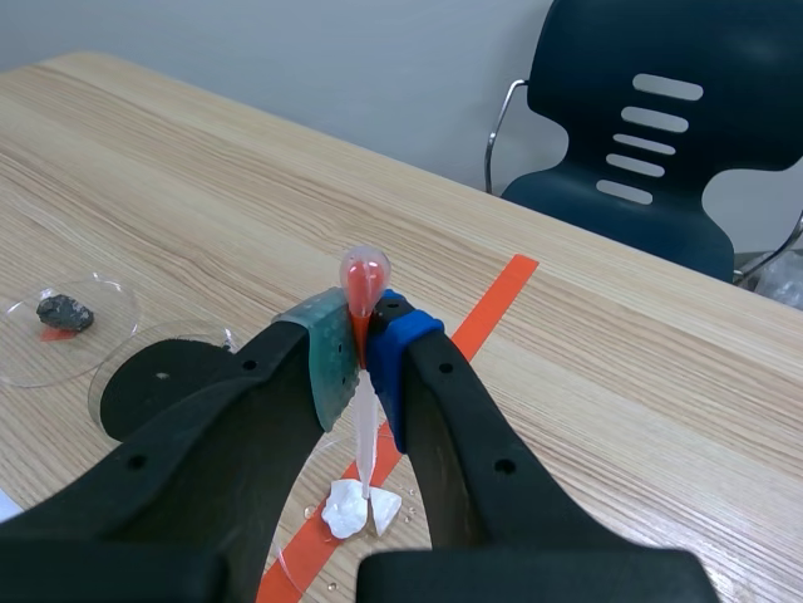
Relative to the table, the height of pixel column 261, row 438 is 17.5 cm.
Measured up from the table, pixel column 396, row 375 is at 17.0 cm.
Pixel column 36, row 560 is 20.4 cm above the table.
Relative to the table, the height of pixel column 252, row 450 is 17.6 cm.
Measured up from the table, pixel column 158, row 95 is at 0.0 cm.
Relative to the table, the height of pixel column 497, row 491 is 19.4 cm.
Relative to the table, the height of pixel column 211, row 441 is 18.8 cm.
